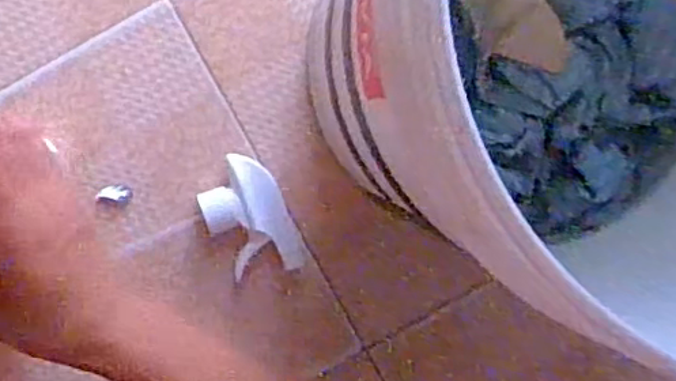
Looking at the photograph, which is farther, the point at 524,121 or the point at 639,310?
the point at 639,310

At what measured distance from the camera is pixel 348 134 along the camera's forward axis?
1.892ft

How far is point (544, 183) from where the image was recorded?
1.819ft

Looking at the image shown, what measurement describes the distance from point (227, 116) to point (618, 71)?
26.3 centimetres

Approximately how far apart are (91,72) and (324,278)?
0.751 feet

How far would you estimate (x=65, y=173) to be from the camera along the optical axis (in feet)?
1.724

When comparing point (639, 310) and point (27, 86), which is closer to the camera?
point (27, 86)

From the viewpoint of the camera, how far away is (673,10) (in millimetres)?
560

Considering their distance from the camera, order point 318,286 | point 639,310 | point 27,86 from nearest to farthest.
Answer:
point 27,86 → point 318,286 → point 639,310

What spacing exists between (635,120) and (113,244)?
370mm

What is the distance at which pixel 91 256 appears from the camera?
538 millimetres

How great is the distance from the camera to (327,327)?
1.942 feet

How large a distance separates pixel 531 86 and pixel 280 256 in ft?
0.672

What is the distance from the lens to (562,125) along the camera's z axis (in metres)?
0.546

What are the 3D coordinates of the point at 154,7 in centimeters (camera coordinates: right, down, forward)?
(-13.3, -13.2, 53.5)

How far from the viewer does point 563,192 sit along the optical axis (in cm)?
55.4

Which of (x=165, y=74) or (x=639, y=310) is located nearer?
(x=165, y=74)

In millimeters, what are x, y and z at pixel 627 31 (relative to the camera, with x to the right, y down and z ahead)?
(189, -107, 559)

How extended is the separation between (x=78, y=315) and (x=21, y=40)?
20.5cm

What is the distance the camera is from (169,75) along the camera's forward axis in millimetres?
543

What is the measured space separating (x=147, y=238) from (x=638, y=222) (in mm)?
368

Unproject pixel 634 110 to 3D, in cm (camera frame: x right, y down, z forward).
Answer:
(19.2, -5.4, 55.7)

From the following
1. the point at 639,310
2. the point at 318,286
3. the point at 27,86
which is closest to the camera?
the point at 27,86
